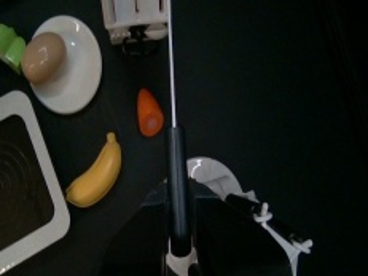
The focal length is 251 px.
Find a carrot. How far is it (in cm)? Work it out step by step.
Location: (152, 114)
Endpoints: (137, 112), (161, 112)
Apparent span = 161 - 137 = 24 px
Physical span ~ 3.2 cm
Depth = focal length * physical span / apparent span = 251 * 3.2 / 24 = 33.5 cm
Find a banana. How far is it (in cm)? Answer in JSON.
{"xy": [94, 173], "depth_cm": 32.5}
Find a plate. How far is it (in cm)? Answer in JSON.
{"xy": [83, 69], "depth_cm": 33.9}
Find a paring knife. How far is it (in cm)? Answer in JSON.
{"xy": [174, 184], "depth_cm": 11.8}
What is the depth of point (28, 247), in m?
0.311
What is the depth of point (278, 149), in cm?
38.8
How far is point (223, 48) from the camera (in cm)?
37.8
